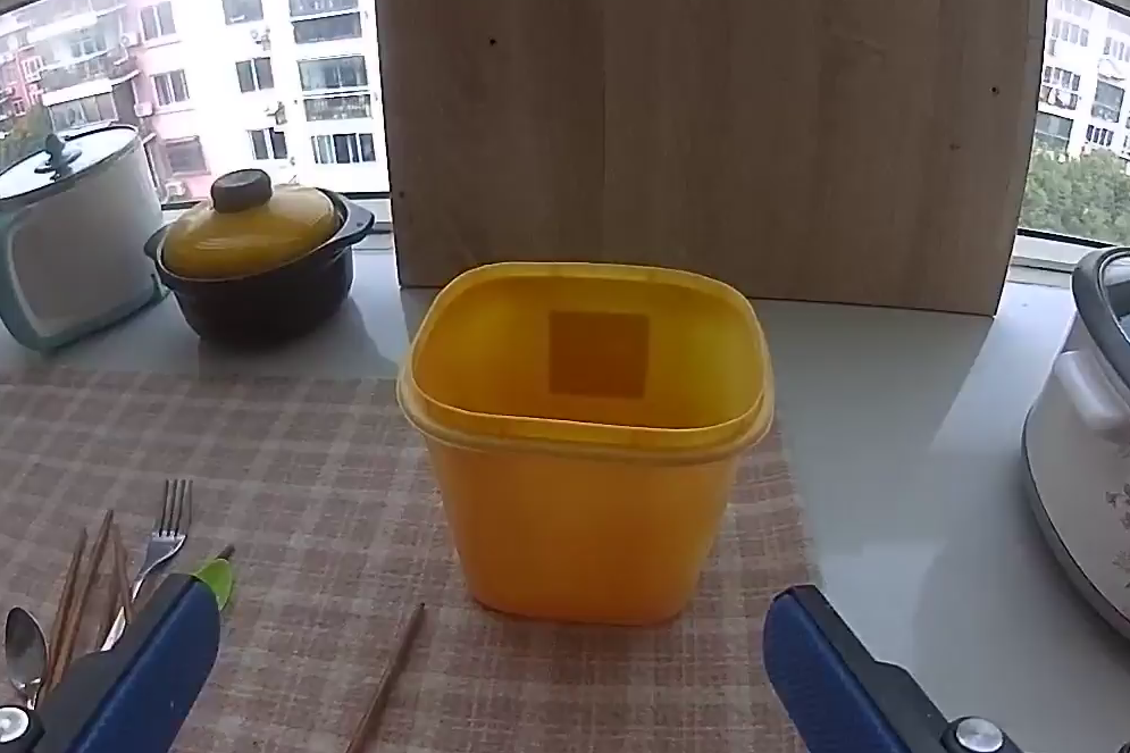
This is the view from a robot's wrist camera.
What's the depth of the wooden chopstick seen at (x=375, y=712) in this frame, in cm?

It's 30.0 cm away.

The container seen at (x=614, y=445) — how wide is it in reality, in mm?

116 mm wide.

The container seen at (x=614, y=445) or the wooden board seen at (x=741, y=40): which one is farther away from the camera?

It's the wooden board.

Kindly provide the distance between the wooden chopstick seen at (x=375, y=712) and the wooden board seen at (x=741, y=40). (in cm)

That's roughly 50.1 cm.

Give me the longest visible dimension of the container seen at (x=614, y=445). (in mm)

around 173 mm

